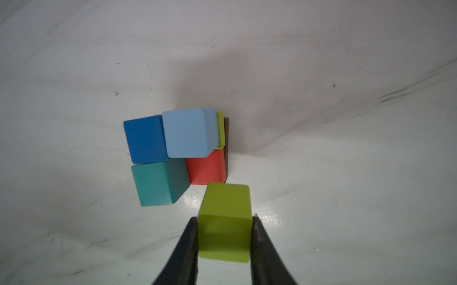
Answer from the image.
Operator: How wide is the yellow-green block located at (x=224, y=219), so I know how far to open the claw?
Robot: Around 29 millimetres.
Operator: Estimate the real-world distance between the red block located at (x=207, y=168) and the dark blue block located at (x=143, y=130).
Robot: Around 57 millimetres.
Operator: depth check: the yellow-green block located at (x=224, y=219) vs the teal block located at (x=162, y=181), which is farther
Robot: The teal block.
